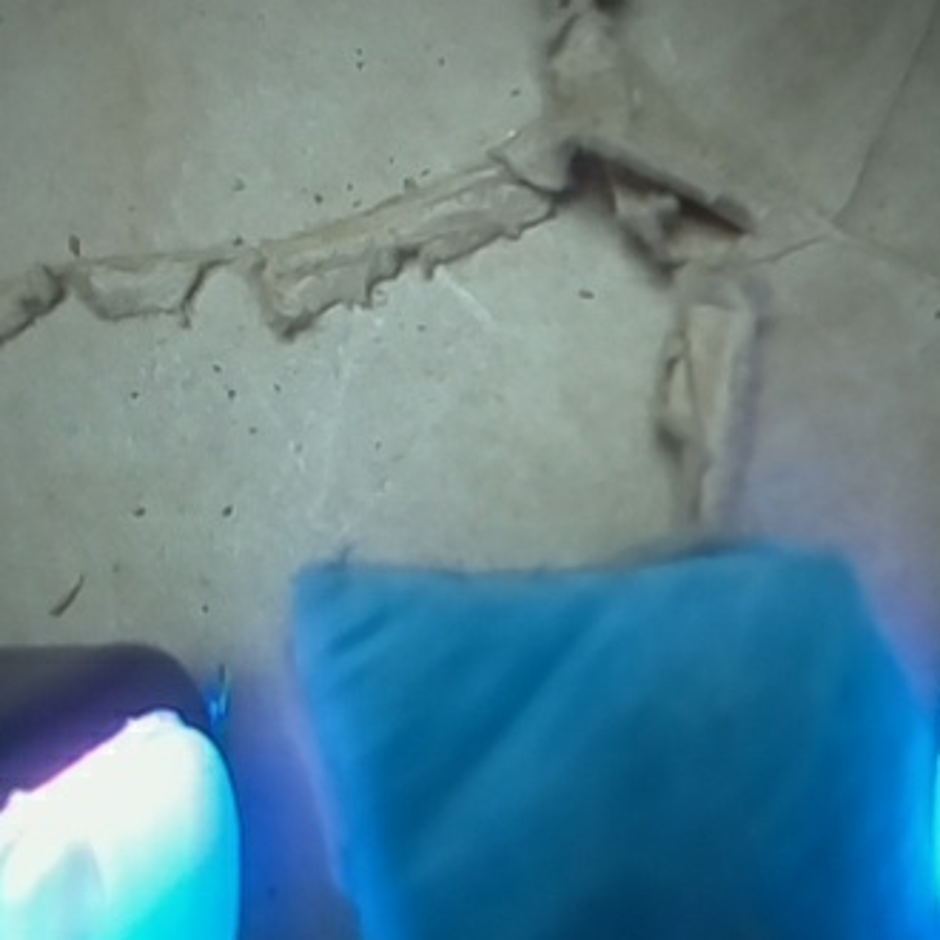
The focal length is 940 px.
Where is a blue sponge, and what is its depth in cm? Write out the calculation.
Position in the image: (628, 796)
Edge pixels: (335, 819), (927, 795)
Span in pixels = sqrt((927 - 335)^2 + (819 - 795)^2) = 592 px
Actual span ≈ 4.1 cm
Depth = focal length * actual span / span in pixels = 940 * 4.1 / 592 = 6.5 cm
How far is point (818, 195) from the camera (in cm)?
6.8
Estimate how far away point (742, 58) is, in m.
0.069
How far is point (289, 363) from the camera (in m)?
0.068
